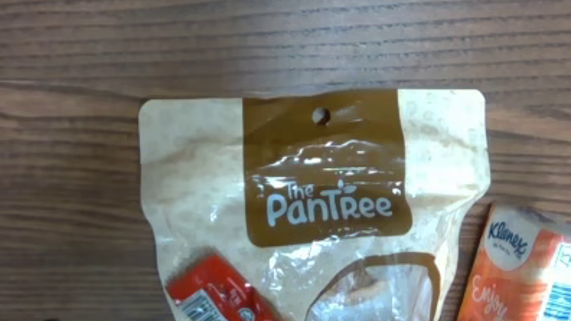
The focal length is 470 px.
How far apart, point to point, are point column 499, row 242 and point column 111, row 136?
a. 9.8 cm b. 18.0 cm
b
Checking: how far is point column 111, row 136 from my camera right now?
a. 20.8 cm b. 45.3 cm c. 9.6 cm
a
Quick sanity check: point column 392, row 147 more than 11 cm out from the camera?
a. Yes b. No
a
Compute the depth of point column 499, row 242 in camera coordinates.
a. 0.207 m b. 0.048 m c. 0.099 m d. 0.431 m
a
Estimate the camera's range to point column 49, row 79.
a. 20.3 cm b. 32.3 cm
a
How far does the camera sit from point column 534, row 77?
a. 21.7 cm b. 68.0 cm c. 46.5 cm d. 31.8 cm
a
